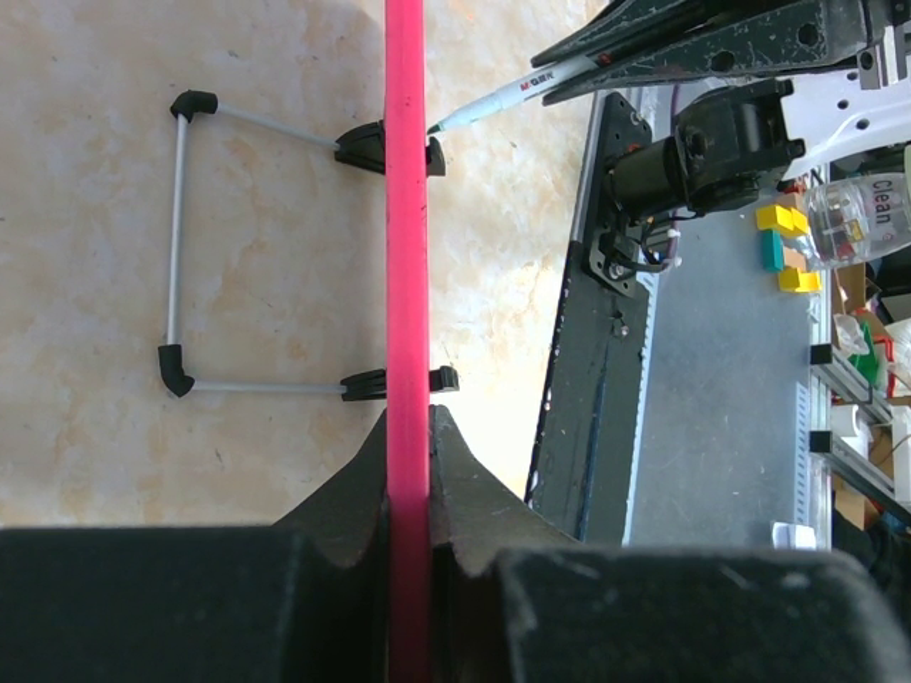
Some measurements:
From the fingertips, how far forward (along the gripper axis) is the marker? Round it. Reply in plain English.
=> The approach-axis offset between the TCP and the marker is 7 in.
The marker, relative to the gripper: left side or right side? Reply in plain English.
=> The marker is positioned to the gripper's right.
